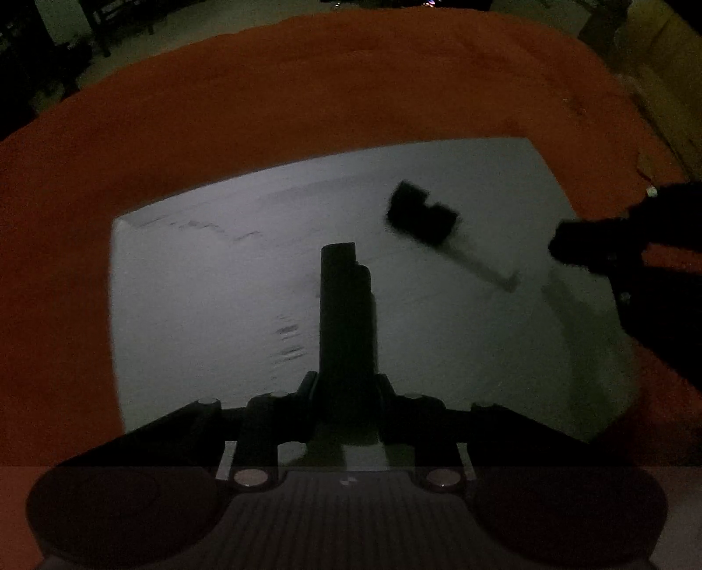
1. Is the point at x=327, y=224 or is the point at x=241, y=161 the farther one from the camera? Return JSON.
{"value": "point at x=241, y=161"}
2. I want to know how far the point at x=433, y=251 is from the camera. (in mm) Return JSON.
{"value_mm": 201}
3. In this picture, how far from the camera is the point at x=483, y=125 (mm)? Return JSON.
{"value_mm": 270}
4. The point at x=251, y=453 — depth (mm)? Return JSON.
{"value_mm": 72}
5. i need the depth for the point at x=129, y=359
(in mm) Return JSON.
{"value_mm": 169}
